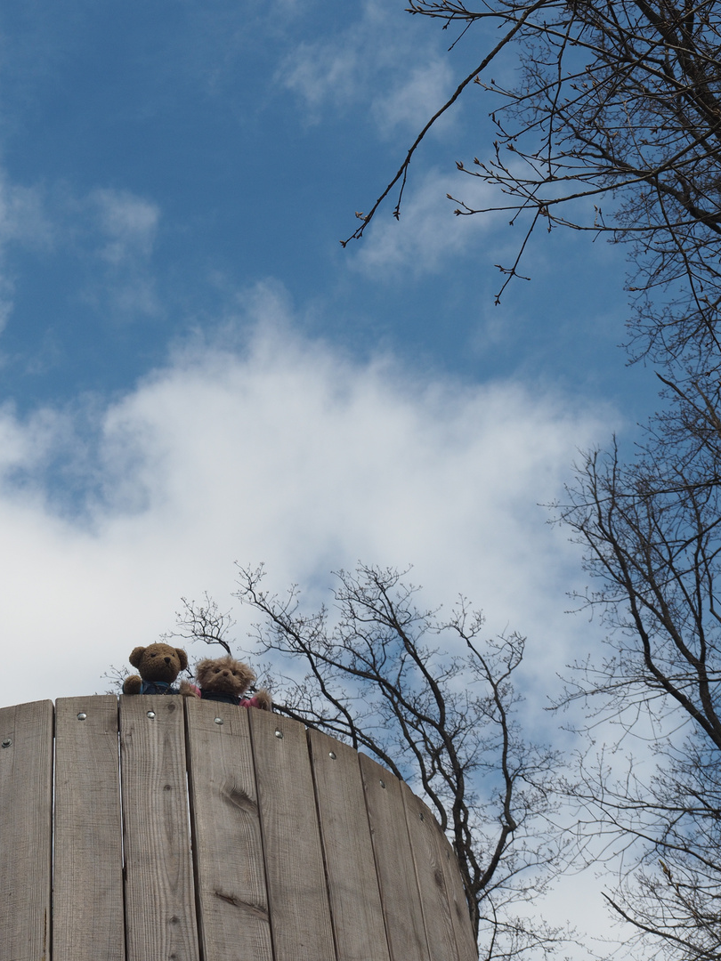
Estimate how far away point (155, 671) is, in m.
5.27
